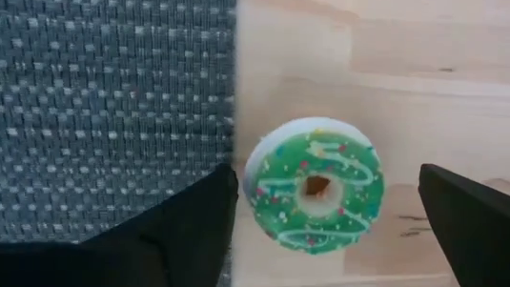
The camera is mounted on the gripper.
Query: Determine the vertical component, in the gripper camera image, of the small green-iced donut's offset from the gripper's pointing line. Measure in m. Answer in JSON. Positive means down.
Result: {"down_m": 0.008}
Query: Is the small green-iced donut left or right of the gripper, and by how much? Measure in m. Answer in JSON. Positive means left.
Result: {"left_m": -0.001}
